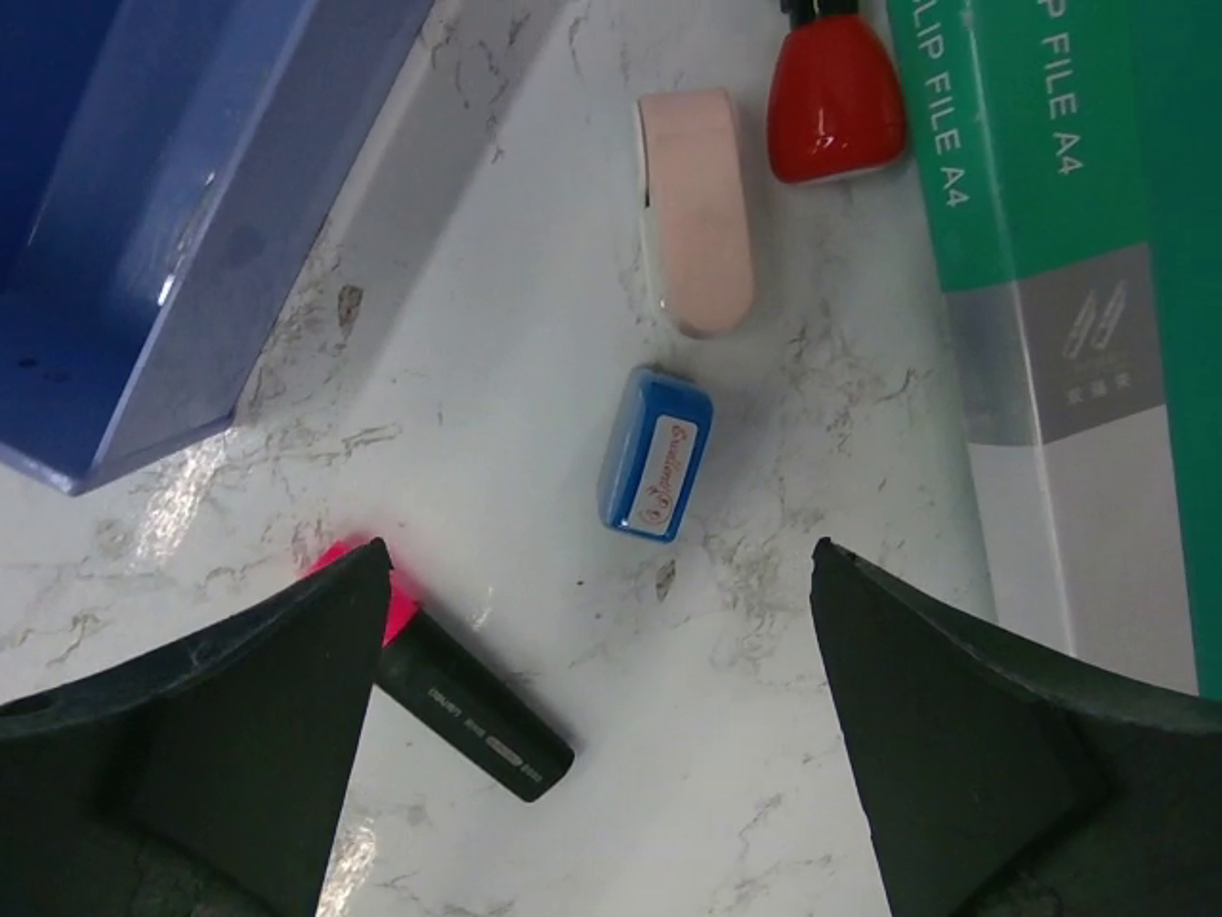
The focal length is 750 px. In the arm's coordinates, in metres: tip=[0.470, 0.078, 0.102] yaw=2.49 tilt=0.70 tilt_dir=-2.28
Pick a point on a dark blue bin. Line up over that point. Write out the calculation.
Dark blue bin: pixel (184, 134)
Where the gripper would land: (589, 498)
Error right in the image ≈ -0.113 m
Error up in the image ≈ 0.101 m
Image right, in the arm's axes = (cos(yaw), sin(yaw)) = (cos(2.49), sin(2.49)) = (-0.795, 0.606)
Image up, in the arm's axes = (-sin(yaw), cos(yaw)) = (-0.606, -0.795)
Move = error right · image right + error up · image up = -0.113 · (-0.795, 0.606) + 0.101 · (-0.606, -0.795) = (0.029, -0.149) m
New position = tip + move = (0.470, 0.078) + (0.029, -0.149) = (0.499, -0.071) m
Length of the move = √(0.029² + (-0.149)²) = 0.152 m
Lined up before moving (within 0.02 m)? 0.152 ≥ 0.02, so no
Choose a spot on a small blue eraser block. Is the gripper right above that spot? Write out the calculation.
Small blue eraser block: pixel (663, 421)
Where the gripper would land: (589, 498)
Error right in the image ≈ 0.017 m
Error up in the image ≈ 0.024 m
Image right, in the arm's axes = (cos(yaw), sin(yaw)) = (cos(2.49), sin(2.49)) = (-0.795, 0.606)
Image up, in the arm's axes = (-sin(yaw), cos(yaw)) = (-0.606, -0.795)
Move = error right · image right + error up · image up = 0.017 · (-0.795, 0.606) + 0.024 · (-0.606, -0.795) = (-0.028, -0.009) m
New position = tip + move = (0.470, 0.078) + (-0.028, -0.009) = (0.442, 0.069) m
Length of the move = √((-0.028)² + (-0.009)²) = 0.029 m
Lined up (within 0.02 m)? 0.029 ≥ 0.02, so no
